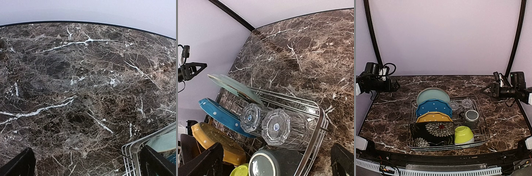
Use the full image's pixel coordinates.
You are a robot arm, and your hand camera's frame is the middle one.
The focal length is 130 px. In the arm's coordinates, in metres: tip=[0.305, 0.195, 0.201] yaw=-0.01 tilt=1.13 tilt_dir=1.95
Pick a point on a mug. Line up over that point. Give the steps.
Mug: at (273, 166)
Going straight down, the gripper lands at: (336, 150)
Gap right in the picture: about -0.075 m
Gap up in the picture: about -0.020 m
Picture right, in the arm's axes = (cos(yaw), sin(yaw)) = (cos(-0.01), sin(-0.01)) = (1.000, -0.010)
Picture up, in the arm's axes = (-sin(yaw), cos(yaw)) = (0.010, 1.000)
Move = gap right * picture right + gap up * picture up = -0.075 * (1.000, -0.010) + (-0.020) * (0.010, 1.000) = (-0.075, -0.019) m
Goal = tip + move = (0.305, 0.195) + (-0.075, -0.019) = (0.230, 0.176) m
Distance to move = sqrt((-0.075)^2 + (-0.019)^2) = 0.077 m
Already lined up (within 0.02 m)? 0.077 >= 0.02, so no
